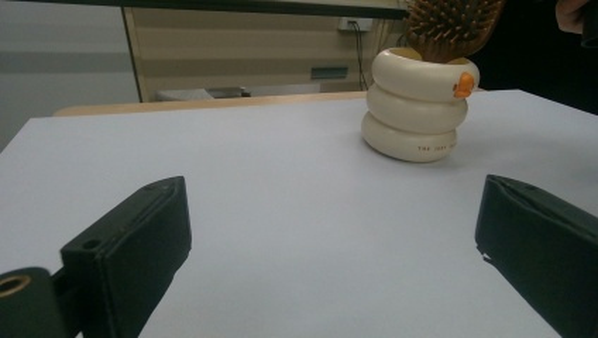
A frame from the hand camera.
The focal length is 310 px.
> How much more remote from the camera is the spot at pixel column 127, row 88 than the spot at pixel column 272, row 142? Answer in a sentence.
Compared with the spot at pixel column 272, row 142, the spot at pixel column 127, row 88 is farther from the lens by 91.7 centimetres.
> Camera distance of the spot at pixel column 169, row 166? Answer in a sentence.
The spot at pixel column 169, row 166 appears at a camera distance of 27.9 centimetres.
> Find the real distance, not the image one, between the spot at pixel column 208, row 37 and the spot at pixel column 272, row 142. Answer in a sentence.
distance from the spot at pixel column 208, row 37 to the spot at pixel column 272, row 142 is roughly 115.7 centimetres
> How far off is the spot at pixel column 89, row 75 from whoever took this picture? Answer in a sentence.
As far as I can tell, the spot at pixel column 89, row 75 is 117.5 centimetres from the camera.
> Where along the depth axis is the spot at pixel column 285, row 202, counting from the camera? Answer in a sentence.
Measured from the camera, the spot at pixel column 285, row 202 is 24.7 centimetres away.
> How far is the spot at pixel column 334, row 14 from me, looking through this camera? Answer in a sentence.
From the lens, the spot at pixel column 334, row 14 is about 113.9 centimetres away.
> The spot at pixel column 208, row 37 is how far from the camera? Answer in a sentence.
As far as I can tell, the spot at pixel column 208, row 37 is 129.6 centimetres from the camera.
